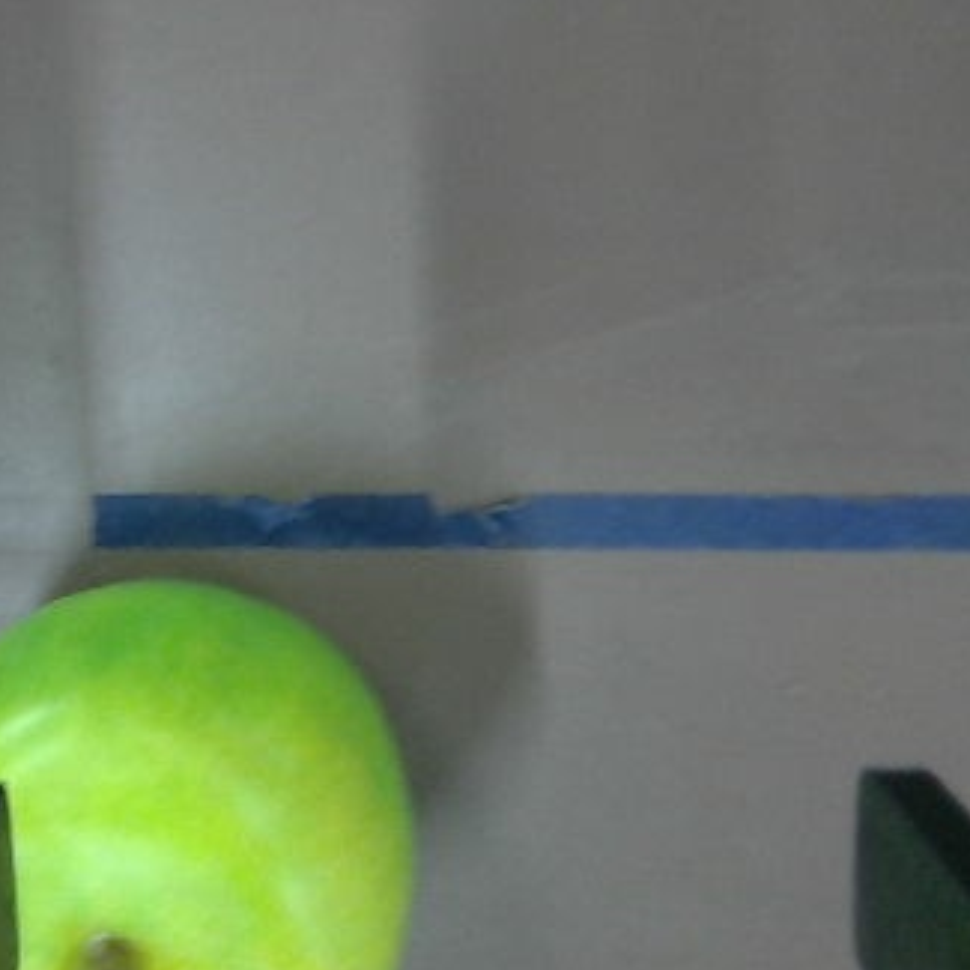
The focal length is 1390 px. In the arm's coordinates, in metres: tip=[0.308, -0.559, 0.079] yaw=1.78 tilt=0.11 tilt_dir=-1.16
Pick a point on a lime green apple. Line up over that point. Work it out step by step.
Lime green apple: at (192, 756)
Going straight down, the gripper lands at: (440, 581)
Offset right in the image ≈ -0.033 m
Offset up in the image ≈ -0.007 m
Image right, in the arm's axes = (cos(yaw), sin(yaw)) = (cos(1.78), sin(1.78)) = (-0.208, 0.978)
Image up, in the arm's axes = (-sin(yaw), cos(yaw)) = (-0.978, -0.208)
Move = offset right · image right + offset up · image up = -0.033 · (-0.208, 0.978) + (-0.007) · (-0.978, -0.208) = (0.014, -0.031) m
New position = tip + move = (0.308, -0.559) + (0.014, -0.031) = (0.322, -0.590) m
Distance to move = √(0.014² + (-0.031)²) = 0.034 m
Lined up to begin with (within 0.02 m)? 0.034 ≥ 0.02, so no
